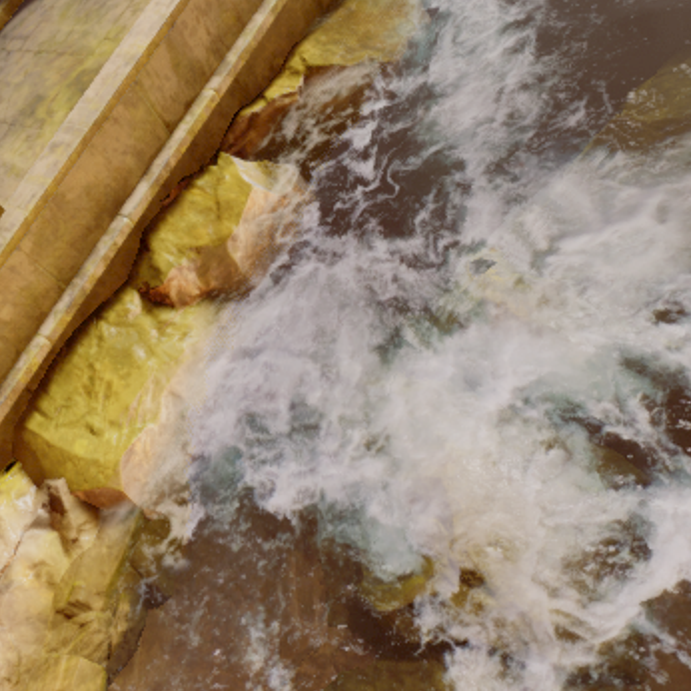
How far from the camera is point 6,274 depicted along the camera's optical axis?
14.7 ft

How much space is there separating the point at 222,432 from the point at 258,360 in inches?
29.0

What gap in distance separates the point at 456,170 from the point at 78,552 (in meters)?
4.89

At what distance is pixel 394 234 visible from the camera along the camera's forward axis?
21.1ft

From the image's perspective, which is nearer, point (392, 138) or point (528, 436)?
point (528, 436)

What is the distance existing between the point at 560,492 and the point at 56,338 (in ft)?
12.5

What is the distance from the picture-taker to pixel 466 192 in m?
6.41

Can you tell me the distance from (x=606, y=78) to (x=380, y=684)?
18.4ft

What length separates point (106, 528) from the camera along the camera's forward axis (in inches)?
184

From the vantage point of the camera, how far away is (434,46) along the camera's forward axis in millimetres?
7277

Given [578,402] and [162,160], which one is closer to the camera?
[578,402]

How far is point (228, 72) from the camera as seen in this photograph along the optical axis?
5.58 meters

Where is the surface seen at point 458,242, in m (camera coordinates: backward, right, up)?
(-6.15, 0.96, 0.89)

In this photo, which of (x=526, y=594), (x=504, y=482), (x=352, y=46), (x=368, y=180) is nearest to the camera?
(x=526, y=594)

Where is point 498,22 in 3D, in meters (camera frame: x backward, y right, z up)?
(-7.39, 1.50, 3.30)

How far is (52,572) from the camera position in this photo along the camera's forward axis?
14.5 ft

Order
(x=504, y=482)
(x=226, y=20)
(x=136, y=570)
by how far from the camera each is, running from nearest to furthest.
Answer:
(x=504, y=482)
(x=136, y=570)
(x=226, y=20)

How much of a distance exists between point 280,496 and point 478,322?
2.00 m

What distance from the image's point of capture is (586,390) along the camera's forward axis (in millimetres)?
4455

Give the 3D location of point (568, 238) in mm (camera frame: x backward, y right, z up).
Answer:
(-5104, 1577, 742)

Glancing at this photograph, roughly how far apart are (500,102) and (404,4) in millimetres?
1331

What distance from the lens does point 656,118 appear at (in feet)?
17.5

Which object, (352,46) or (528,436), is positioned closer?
(528,436)
